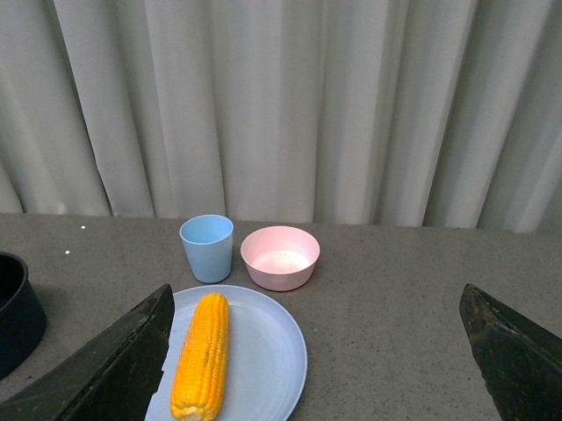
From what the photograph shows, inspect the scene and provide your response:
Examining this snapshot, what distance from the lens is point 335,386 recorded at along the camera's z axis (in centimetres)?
38.2

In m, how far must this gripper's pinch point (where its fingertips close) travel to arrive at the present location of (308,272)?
0.409

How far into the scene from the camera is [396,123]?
2.020ft

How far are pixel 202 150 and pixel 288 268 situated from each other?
251mm

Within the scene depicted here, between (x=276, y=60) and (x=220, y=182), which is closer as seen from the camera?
(x=276, y=60)

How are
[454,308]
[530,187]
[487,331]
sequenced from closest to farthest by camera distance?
[487,331] < [454,308] < [530,187]

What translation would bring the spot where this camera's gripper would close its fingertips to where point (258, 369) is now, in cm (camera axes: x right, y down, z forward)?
(-3.4, 15.3, 29.3)

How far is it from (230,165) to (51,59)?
1.063 ft

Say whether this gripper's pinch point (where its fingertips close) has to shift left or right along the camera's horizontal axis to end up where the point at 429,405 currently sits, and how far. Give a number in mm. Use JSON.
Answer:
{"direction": "right", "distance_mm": 147}

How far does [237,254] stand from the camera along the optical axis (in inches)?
23.09

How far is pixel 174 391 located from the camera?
33.1cm

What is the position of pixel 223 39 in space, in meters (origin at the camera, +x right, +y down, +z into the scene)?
(-0.088, -0.267, 0.529)

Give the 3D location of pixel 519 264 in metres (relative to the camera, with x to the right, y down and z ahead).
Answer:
(0.390, 0.082, 0.568)

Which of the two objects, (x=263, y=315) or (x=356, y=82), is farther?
(x=356, y=82)

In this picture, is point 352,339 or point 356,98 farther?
point 356,98

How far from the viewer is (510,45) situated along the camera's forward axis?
0.505 meters

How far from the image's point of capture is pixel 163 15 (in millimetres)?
490

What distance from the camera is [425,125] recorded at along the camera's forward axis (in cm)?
58.1

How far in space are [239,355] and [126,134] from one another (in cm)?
42.1

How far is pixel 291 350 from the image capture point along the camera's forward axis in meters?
0.405

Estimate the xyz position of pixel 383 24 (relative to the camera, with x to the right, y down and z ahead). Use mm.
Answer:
(145, -272, 495)

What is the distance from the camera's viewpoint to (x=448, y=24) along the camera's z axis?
498mm

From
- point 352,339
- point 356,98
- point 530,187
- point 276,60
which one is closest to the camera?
point 352,339

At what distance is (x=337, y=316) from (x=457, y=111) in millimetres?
403

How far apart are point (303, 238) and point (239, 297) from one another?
0.150 meters

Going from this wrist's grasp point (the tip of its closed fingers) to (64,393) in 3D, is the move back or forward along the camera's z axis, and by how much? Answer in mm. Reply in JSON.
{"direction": "back", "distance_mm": 39}

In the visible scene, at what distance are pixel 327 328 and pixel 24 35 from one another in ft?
2.004
